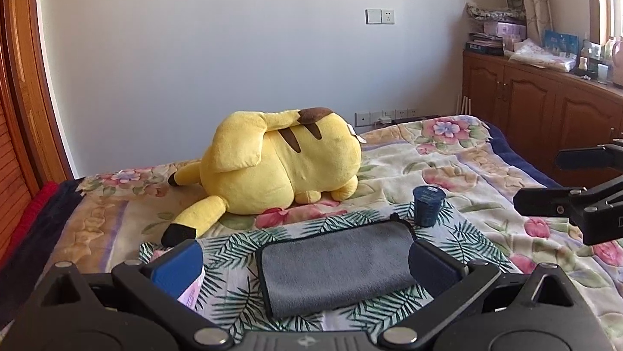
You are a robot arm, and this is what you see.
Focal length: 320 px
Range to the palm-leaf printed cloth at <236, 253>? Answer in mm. 570 mm.
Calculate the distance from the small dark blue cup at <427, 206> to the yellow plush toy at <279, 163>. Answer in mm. 327 mm.
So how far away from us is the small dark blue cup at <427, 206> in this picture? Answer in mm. 581 mm.
